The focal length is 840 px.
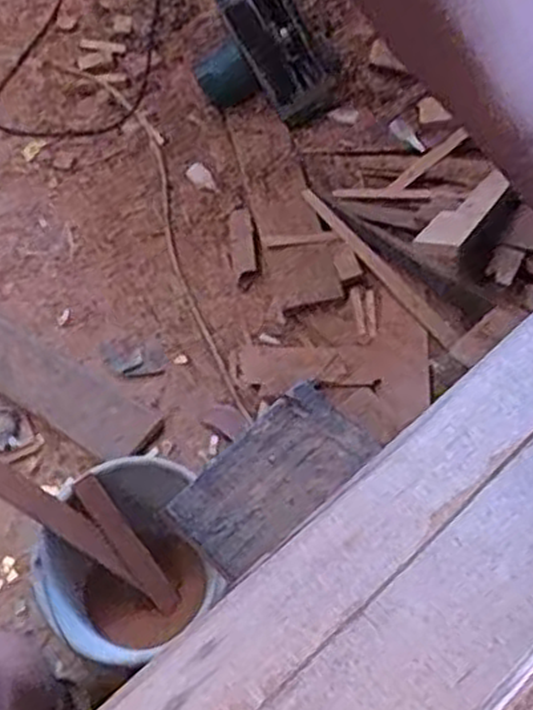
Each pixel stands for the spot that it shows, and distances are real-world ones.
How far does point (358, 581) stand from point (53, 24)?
6.289 ft

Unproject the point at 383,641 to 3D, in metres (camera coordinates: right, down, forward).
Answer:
(0.046, 0.113, 0.325)

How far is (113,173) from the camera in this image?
1687 millimetres

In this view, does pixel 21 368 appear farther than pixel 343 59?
No

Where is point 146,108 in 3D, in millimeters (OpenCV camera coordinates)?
(-247, -508, 1749)

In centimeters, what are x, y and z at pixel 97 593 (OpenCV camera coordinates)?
(-22.4, 31.7, 110.3)

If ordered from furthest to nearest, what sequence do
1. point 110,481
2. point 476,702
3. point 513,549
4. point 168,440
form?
point 168,440, point 110,481, point 513,549, point 476,702

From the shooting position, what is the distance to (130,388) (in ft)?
4.542

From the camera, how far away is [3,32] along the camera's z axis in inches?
77.74

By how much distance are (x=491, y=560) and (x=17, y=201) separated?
148.0 centimetres

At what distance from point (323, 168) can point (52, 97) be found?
0.632 metres

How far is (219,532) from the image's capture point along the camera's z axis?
449mm

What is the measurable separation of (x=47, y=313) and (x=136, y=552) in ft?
1.769

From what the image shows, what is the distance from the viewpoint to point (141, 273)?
1.529 m

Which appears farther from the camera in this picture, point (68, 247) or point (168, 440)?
point (68, 247)

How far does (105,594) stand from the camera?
1.103 metres

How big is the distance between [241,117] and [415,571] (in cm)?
146.5

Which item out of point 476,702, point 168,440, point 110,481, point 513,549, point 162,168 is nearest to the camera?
point 476,702

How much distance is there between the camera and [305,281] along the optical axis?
1.480 m

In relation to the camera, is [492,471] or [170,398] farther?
[170,398]

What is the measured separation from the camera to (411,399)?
1324 mm

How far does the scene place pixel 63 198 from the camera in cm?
164.0

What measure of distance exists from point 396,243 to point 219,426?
439 millimetres
